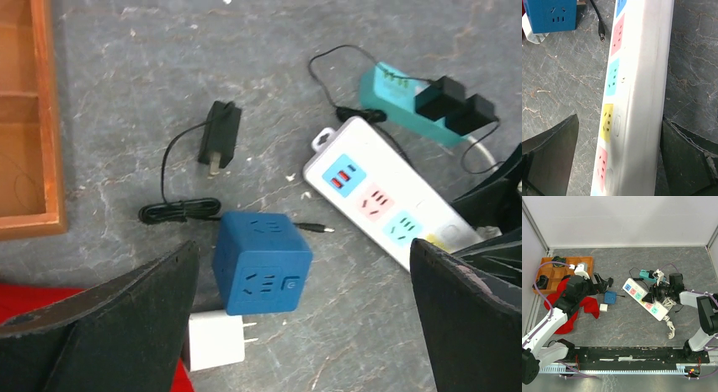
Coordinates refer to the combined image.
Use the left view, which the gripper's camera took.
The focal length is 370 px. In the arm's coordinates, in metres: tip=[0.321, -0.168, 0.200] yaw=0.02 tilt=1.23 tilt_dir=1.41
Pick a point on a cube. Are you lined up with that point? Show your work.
Cube: pixel (261, 261)
Spot straight below the gripper: (214, 281)
Error right in the image ≈ 0.023 m
Error up in the image ≈ 0.011 m
Image right, in the arm's axes = (cos(yaw), sin(yaw)) = (cos(0.02), sin(0.02)) = (1.000, 0.020)
Image up, in the arm's axes = (-sin(yaw), cos(yaw)) = (-0.020, 1.000)
Move = error right * image right + error up * image up = 0.023 * (1.000, 0.020) + 0.011 * (-0.020, 1.000) = (0.023, 0.011) m
New position = tip + move = (0.321, -0.168) + (0.023, 0.011) = (0.344, -0.157) m
Length of the move = sqrt(0.023^2 + 0.011^2) = 0.025 m
Lined up (within 0.02 m)? 0.025 >= 0.02, so no
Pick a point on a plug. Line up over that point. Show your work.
Plug: pixel (216, 338)
Spot straight below the gripper: (214, 281)
Error right in the image ≈ 0.006 m
Error up in the image ≈ -0.042 m
Image right, in the arm's axes = (cos(yaw), sin(yaw)) = (cos(0.02), sin(0.02)) = (1.000, 0.020)
Image up, in the arm's axes = (-sin(yaw), cos(yaw)) = (-0.020, 1.000)
Move = error right * image right + error up * image up = 0.006 * (1.000, 0.020) + (-0.042) * (-0.020, 1.000) = (0.007, -0.042) m
New position = tip + move = (0.321, -0.168) + (0.007, -0.042) = (0.328, -0.210) m
Length of the move = sqrt(0.007^2 + (-0.042)^2) = 0.043 m
Lined up already (within 0.02 m)? 0.043 >= 0.02, so no
